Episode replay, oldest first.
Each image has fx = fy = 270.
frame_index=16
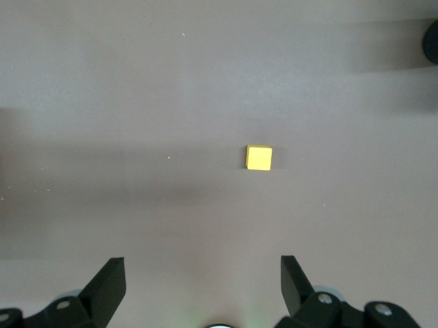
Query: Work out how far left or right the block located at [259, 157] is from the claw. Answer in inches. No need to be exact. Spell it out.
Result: four inches right
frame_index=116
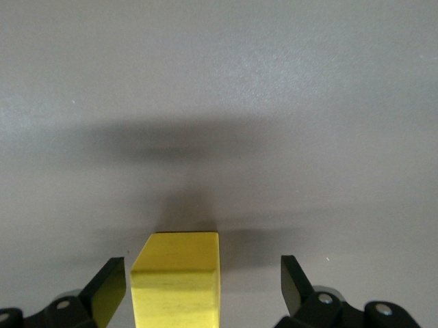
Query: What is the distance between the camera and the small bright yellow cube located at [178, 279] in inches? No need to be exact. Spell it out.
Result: six inches
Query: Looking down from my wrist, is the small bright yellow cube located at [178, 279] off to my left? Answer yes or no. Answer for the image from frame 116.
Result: yes
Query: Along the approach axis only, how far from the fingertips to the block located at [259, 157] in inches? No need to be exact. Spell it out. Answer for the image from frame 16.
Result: sixteen inches
